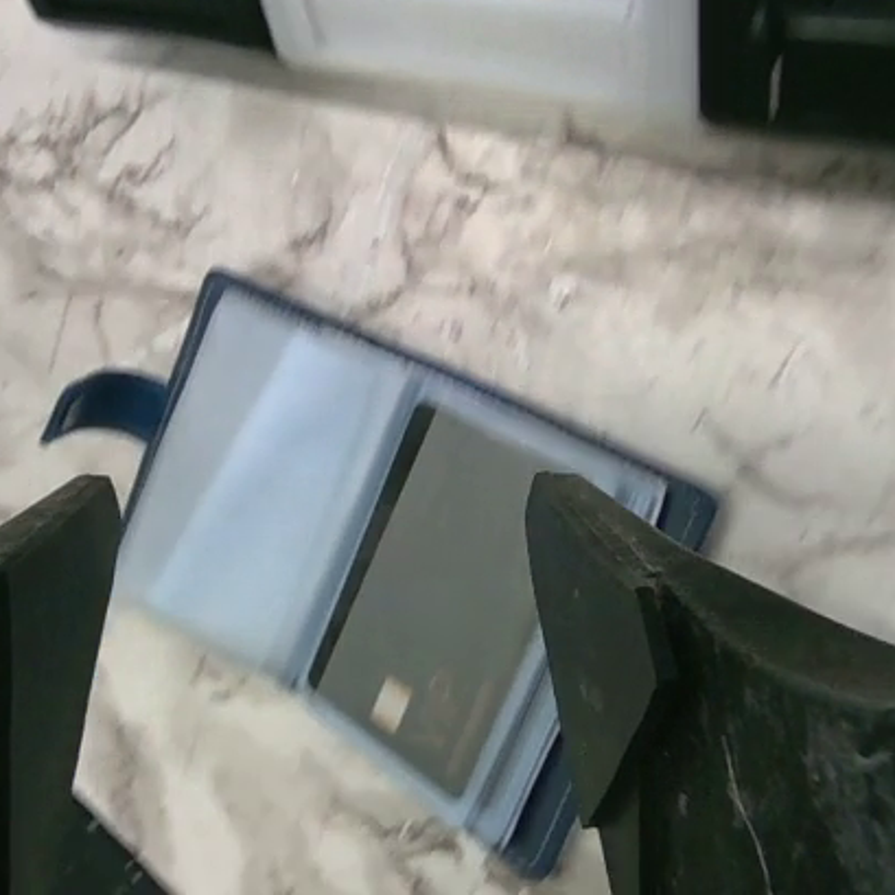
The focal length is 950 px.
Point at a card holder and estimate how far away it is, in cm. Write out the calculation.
Position in the image: (305, 425)
Endpoints: (283, 683), (433, 361)
Span in the image = √((433 - 283)² + (683 - 361)²) = 355 px
Actual span ≈ 9.7 cm
Distance from the camera = focal length × actual span / span in the image = 950 × 9.7 / 355 = 26.0 cm
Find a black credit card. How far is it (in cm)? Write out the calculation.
Position in the image: (416, 666)
Endpoints: (385, 744), (505, 443)
Span in the image = √((505 - 385)² + (744 - 443)²) = 324 px
Actual span ≈ 8.3 cm
Distance from the camera = focal length × actual span / span in the image = 950 × 8.3 / 324 = 24.3 cm
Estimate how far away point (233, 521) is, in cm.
26.6
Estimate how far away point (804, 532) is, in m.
0.205
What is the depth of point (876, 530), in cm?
19.7
